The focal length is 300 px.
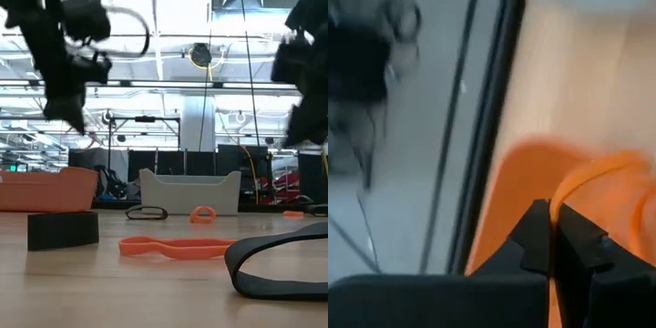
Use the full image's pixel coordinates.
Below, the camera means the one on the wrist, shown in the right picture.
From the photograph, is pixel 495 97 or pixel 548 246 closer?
pixel 548 246

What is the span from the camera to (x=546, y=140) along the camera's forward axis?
183mm

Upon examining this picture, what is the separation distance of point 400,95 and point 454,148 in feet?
2.339

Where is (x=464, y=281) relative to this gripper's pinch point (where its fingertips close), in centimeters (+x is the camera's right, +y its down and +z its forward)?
(-2.4, -0.6, -7.3)

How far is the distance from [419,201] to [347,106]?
51.32 inches

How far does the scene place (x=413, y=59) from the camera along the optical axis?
6.629 feet

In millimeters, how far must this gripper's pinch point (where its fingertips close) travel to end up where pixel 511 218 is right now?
130

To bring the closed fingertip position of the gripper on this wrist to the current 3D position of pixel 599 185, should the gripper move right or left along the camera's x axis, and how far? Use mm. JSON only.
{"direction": "right", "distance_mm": 67}

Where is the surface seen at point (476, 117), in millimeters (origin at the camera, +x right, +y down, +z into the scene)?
(-15, -48, 314)

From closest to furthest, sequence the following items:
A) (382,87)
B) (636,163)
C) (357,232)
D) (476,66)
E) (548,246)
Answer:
(548,246)
(636,163)
(476,66)
(382,87)
(357,232)

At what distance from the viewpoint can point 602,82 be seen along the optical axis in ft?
0.779

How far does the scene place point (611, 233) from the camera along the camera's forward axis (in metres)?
0.228

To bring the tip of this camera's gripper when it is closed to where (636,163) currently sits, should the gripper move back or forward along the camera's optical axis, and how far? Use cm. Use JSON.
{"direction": "forward", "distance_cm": 10.7}

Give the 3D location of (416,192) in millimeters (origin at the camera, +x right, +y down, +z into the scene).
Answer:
(-486, 189, 1991)

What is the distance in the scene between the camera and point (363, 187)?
250.4 centimetres

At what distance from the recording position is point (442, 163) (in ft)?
5.876

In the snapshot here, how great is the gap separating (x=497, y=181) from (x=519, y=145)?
0.033 metres

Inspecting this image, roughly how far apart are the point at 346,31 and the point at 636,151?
7.383 ft

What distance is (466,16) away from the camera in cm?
164.2

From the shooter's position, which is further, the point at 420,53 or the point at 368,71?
the point at 368,71

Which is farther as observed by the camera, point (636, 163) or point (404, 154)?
point (404, 154)

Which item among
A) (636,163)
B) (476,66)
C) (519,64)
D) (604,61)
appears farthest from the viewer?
(476,66)

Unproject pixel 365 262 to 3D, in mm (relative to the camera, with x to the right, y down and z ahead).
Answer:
(-1026, 812, 2512)

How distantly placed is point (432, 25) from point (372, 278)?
6.785ft

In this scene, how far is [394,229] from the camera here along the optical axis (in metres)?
2.200

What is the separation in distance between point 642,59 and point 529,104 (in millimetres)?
110

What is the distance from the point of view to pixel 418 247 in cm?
197.9
